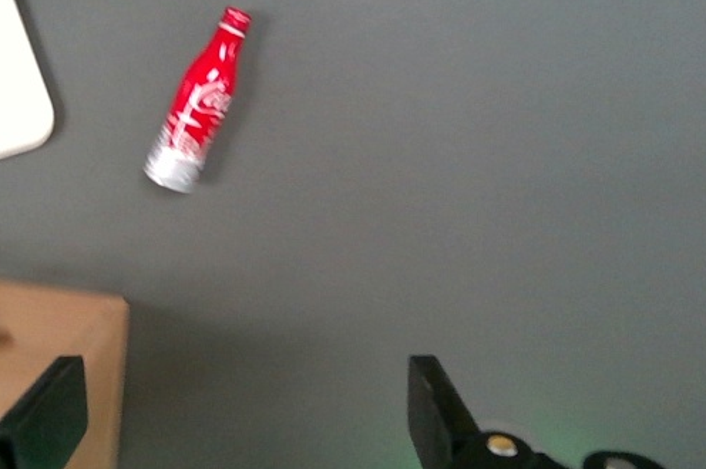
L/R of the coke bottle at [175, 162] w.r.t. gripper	left
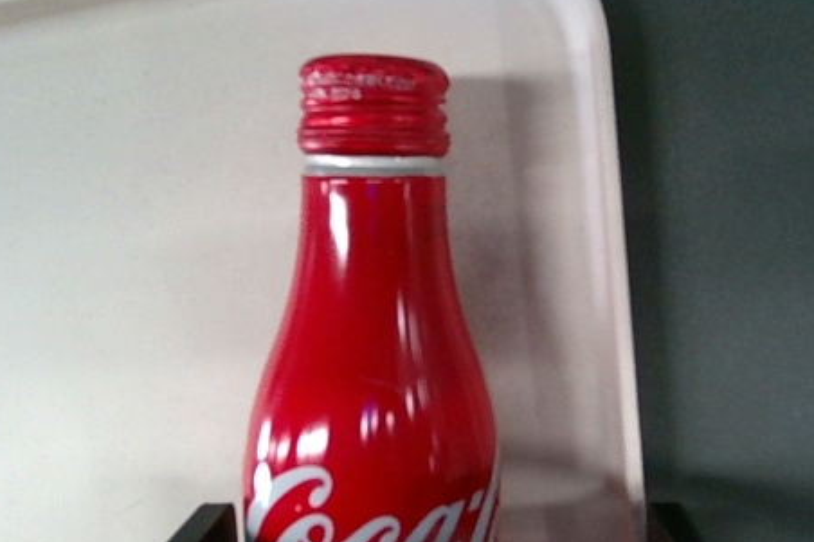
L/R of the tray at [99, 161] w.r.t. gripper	left
